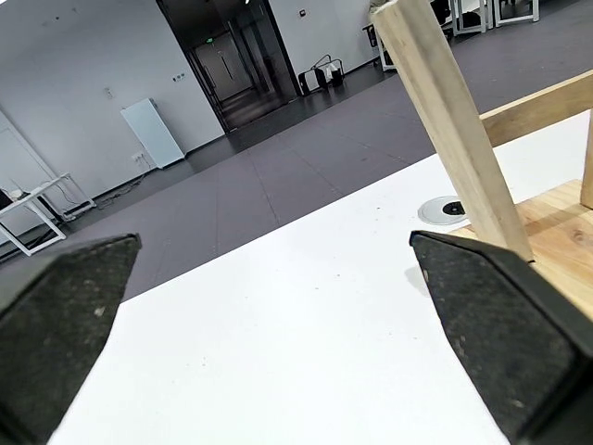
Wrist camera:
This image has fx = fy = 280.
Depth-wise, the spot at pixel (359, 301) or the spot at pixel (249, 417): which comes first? spot at pixel (249, 417)
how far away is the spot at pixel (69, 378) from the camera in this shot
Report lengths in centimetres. 6.1
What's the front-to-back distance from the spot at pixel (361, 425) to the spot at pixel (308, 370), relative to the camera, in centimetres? 4.6
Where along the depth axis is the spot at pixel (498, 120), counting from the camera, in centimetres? 19.8
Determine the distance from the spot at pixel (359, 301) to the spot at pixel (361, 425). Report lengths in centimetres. 9.9
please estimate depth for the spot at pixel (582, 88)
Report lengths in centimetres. 18.0
